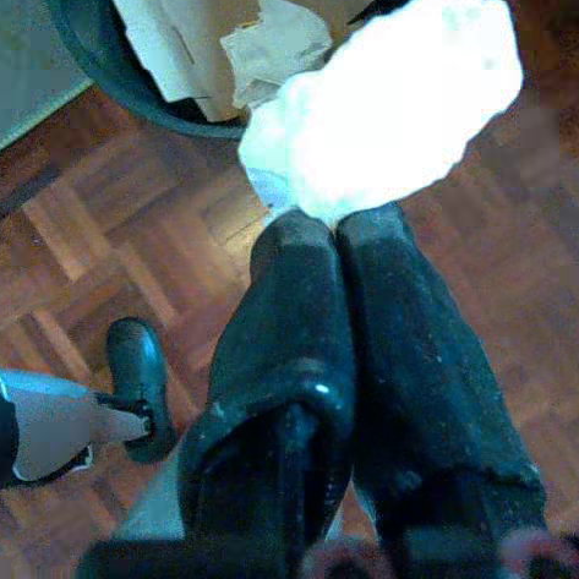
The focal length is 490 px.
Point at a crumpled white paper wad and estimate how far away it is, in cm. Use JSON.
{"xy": [386, 103], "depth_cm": 7.9}
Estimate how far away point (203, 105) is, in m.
0.512
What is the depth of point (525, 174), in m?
0.651
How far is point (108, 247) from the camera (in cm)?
68.2
